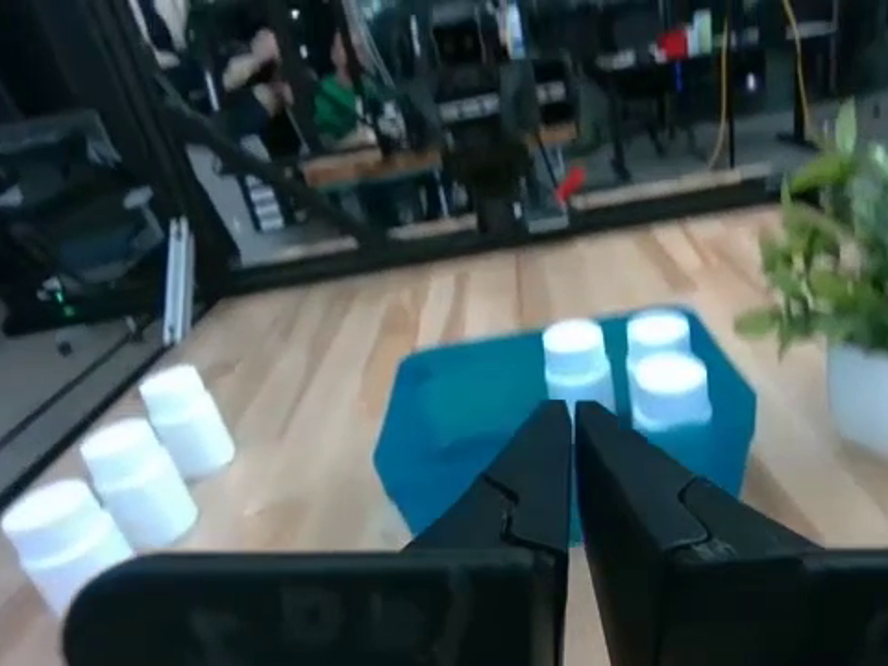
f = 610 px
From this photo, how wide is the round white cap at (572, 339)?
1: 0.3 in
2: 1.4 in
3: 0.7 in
2
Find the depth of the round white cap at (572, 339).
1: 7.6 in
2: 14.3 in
2
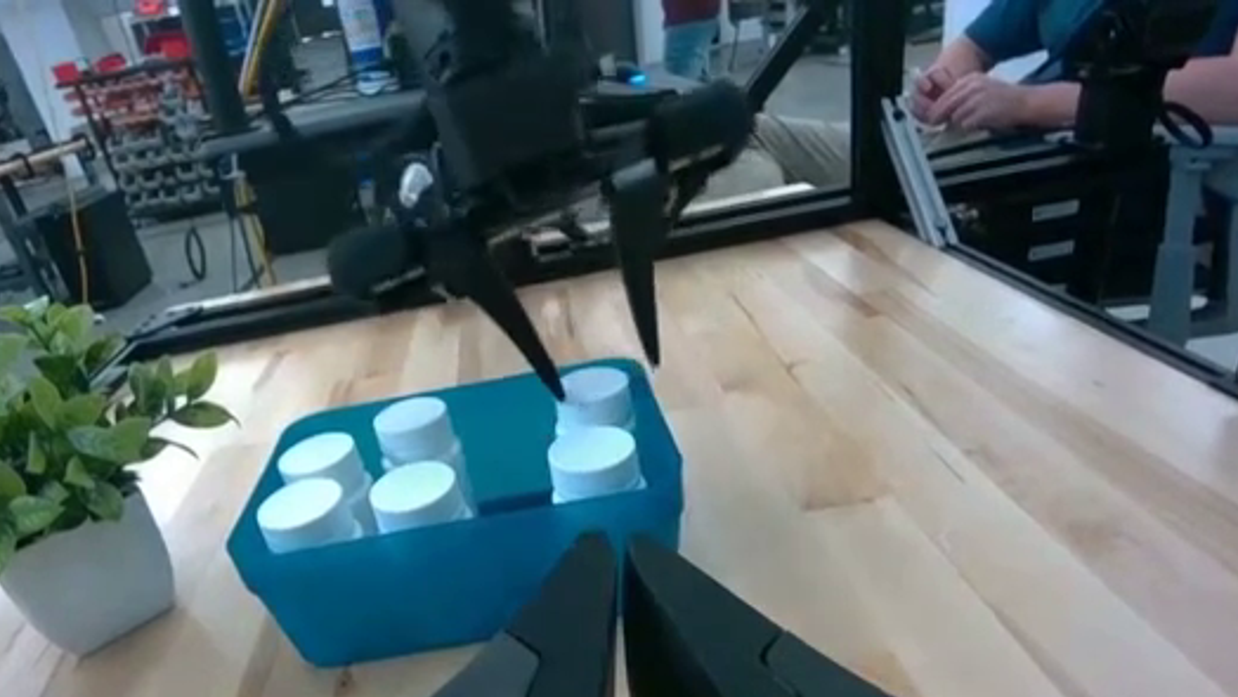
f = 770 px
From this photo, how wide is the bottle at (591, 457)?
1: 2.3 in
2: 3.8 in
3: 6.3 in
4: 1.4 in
4
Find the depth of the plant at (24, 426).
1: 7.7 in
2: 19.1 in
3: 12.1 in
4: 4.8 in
3
